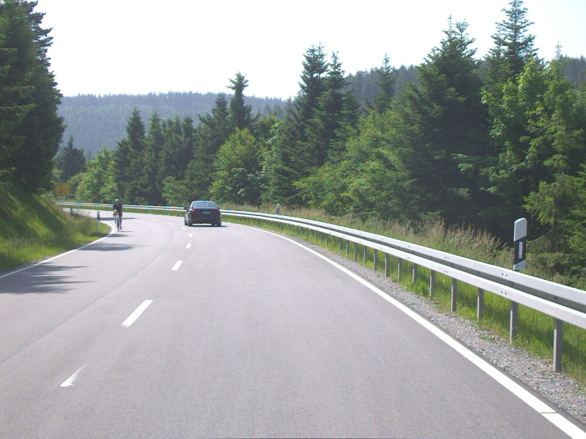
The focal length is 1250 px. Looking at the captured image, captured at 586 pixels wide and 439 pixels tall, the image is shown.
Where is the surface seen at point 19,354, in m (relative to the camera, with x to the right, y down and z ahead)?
(-2.70, 1.33, 12.44)

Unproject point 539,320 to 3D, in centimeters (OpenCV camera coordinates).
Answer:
(279, 113, 1421)

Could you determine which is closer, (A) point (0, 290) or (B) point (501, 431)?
(B) point (501, 431)

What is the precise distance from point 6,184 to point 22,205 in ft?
3.60

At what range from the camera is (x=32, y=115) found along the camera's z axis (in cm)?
5076

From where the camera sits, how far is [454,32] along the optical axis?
52275 mm

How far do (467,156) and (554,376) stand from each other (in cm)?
3906

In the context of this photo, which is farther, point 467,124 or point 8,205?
point 467,124

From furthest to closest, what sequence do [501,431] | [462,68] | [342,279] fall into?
1. [462,68]
2. [342,279]
3. [501,431]

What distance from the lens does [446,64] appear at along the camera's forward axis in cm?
5195

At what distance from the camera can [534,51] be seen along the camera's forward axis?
52383mm

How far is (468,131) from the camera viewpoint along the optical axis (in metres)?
51.1

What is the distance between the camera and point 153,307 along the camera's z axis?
58.1 ft

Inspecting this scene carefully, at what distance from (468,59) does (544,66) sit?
11.9ft

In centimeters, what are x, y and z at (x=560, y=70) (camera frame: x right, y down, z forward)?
(1073, -596, 5037)

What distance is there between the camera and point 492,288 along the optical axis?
14.9m

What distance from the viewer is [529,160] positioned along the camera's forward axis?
1880 inches

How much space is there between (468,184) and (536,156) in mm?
2913

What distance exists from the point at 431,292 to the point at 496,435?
39.5ft

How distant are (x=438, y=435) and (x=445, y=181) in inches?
1726

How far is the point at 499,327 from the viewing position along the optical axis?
15.1 metres

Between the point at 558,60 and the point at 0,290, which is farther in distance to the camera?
the point at 558,60

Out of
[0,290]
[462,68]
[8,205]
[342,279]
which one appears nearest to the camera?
[0,290]
